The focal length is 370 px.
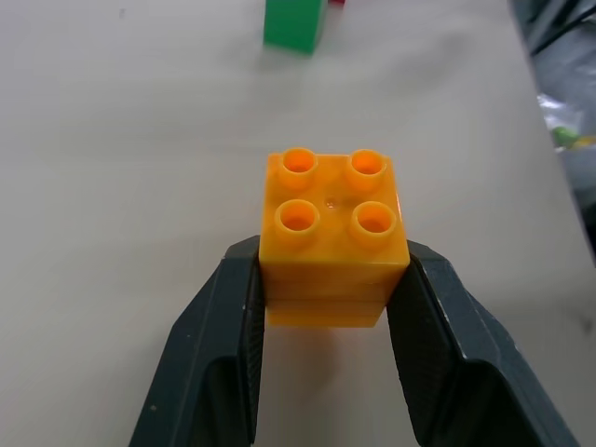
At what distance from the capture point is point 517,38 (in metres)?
0.257

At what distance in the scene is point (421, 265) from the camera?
2.98 inches

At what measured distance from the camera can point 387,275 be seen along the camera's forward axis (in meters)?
0.080

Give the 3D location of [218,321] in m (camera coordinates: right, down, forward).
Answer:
(-0.014, 0.017, 0.064)

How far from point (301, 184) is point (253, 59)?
5.86 inches

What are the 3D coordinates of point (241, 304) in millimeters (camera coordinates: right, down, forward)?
(-10, 14, 67)

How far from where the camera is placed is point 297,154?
0.298ft

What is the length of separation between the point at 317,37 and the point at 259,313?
18.8cm

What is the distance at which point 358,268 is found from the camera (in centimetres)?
7.8

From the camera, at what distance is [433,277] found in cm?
7.2

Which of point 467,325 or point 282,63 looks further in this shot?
point 282,63

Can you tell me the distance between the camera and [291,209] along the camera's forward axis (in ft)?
0.267

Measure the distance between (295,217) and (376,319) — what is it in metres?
0.037

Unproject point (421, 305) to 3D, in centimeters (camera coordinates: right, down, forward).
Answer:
(2.4, 1.6, 7.0)

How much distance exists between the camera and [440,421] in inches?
2.57

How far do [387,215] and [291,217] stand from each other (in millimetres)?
21

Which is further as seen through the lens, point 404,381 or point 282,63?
point 282,63

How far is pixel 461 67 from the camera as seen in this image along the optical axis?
22.1 cm

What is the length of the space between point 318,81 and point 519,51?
0.151m
